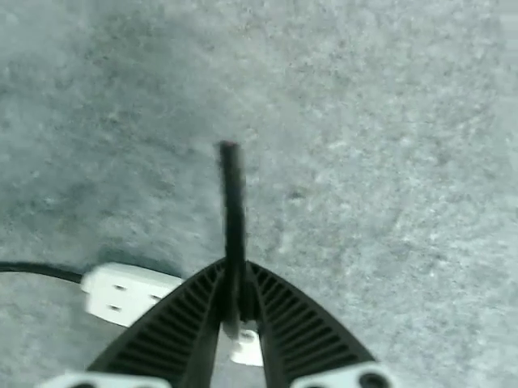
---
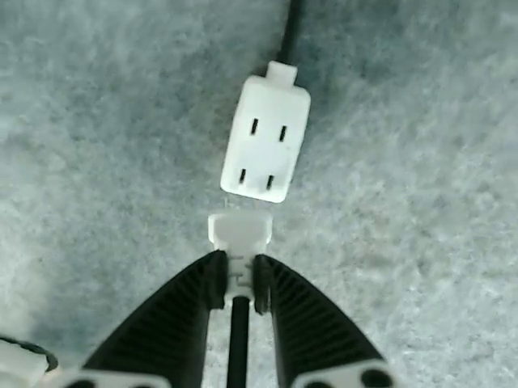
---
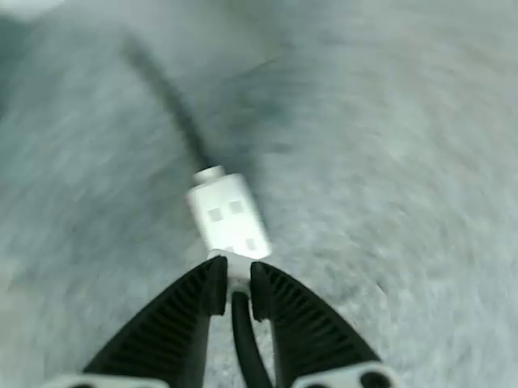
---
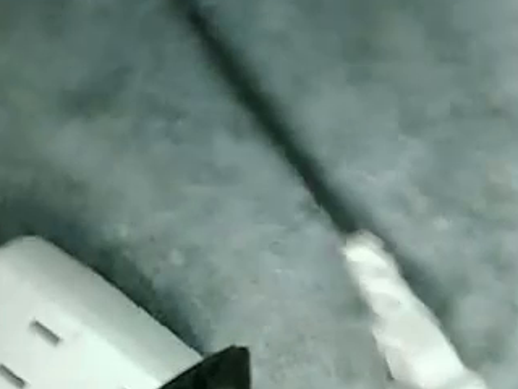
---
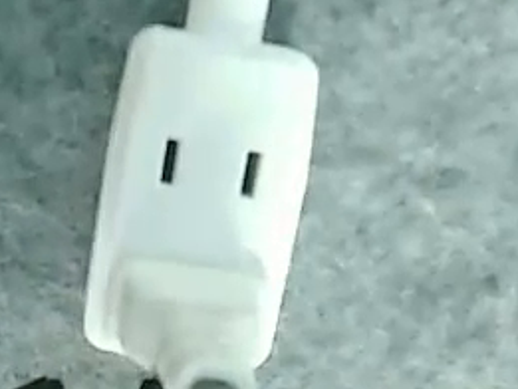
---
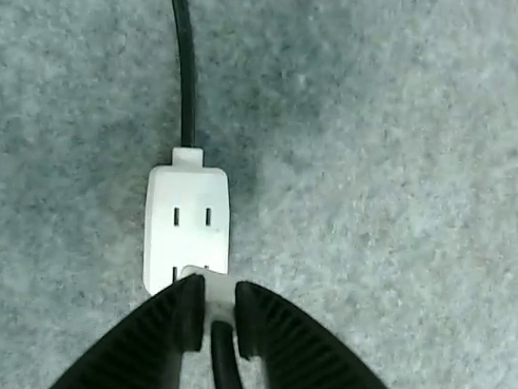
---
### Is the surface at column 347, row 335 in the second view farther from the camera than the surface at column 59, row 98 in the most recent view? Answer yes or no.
no

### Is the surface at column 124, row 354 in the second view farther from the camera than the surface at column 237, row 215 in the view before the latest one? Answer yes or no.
no

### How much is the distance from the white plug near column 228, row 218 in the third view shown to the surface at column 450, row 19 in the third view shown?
217 mm

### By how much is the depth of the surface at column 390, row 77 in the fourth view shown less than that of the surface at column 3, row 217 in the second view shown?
25 mm

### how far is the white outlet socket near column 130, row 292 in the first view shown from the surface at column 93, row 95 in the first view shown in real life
122 mm

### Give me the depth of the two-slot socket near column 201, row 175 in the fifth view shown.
128 mm

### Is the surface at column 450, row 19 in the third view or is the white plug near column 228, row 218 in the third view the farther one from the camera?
the surface at column 450, row 19 in the third view

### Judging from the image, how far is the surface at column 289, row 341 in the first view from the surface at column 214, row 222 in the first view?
142 mm

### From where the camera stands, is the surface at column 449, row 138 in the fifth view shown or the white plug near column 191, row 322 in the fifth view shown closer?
the white plug near column 191, row 322 in the fifth view shown

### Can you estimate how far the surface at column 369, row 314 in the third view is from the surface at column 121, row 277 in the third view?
156 mm

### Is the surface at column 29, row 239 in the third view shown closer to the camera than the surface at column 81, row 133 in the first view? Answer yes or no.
yes

